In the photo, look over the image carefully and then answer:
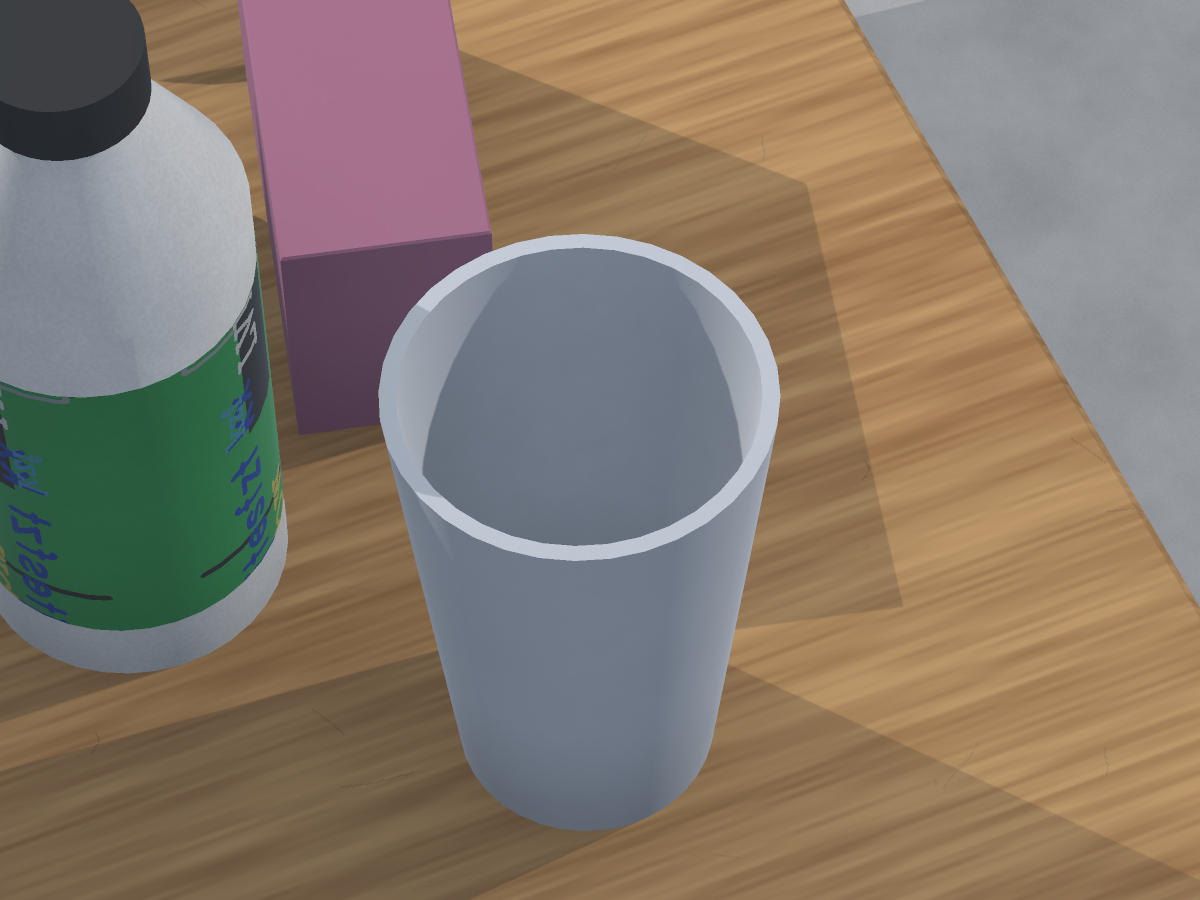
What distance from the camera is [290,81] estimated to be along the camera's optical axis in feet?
3.025

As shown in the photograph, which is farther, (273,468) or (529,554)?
(273,468)

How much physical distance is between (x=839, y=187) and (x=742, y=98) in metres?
0.030

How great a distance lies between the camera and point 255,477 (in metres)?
0.889

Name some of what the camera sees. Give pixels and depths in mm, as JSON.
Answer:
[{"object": "cup", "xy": [580, 451], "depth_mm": 879}]

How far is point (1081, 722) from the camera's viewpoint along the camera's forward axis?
90.5 cm

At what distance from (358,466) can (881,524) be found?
10.2 centimetres

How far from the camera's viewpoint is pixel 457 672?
2.824 feet

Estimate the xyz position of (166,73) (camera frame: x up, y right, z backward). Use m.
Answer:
(0.078, -0.090, -0.997)

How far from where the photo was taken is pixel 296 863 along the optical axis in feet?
2.917

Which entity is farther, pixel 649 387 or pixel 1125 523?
pixel 1125 523

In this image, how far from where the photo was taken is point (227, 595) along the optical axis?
0.905 meters

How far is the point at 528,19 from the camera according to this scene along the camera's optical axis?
100.5 cm

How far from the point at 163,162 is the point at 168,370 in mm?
39

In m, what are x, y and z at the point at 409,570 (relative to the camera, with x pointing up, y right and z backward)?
(-0.023, -0.037, -0.926)

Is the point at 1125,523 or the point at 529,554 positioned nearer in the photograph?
the point at 529,554

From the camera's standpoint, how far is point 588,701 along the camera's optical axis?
2.776 feet

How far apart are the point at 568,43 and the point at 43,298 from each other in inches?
8.12
